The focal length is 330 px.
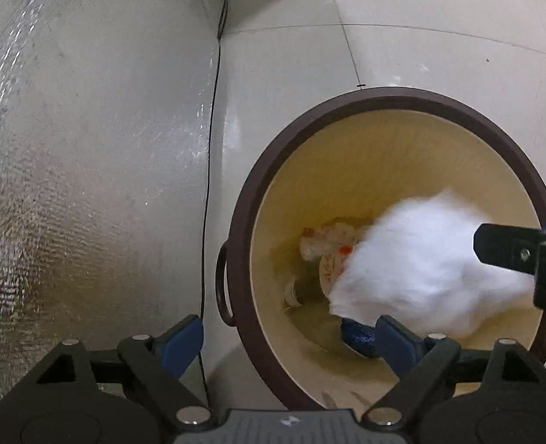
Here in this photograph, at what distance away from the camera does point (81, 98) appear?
0.178 meters

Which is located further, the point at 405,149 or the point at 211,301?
the point at 211,301

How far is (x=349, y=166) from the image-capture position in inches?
10.95

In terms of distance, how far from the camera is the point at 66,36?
5.86 inches

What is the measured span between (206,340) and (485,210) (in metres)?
0.381

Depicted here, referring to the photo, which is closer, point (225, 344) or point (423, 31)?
point (225, 344)

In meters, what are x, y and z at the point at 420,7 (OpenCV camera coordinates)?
(0.328, -0.503, 0.571)

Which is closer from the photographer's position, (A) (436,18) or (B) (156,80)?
(B) (156,80)

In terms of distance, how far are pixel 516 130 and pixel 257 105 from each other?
49.5 cm

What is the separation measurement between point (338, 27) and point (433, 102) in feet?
1.508

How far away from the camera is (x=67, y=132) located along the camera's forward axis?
0.545 ft

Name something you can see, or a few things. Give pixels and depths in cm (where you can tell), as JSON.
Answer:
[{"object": "clear ribbed plastic bottle", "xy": [325, 272]}, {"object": "round waste bin", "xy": [442, 100], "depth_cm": 20.7}, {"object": "crinkled silver foil panel", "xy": [51, 145], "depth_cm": 15.1}]

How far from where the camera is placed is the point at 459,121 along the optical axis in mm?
213

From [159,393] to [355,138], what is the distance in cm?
22.3

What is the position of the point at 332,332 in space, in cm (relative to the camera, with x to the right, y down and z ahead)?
(7.5, 14.0, 39.1)

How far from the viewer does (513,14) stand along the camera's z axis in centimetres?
57.5

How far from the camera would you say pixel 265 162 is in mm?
196

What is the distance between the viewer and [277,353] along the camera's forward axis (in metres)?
0.182
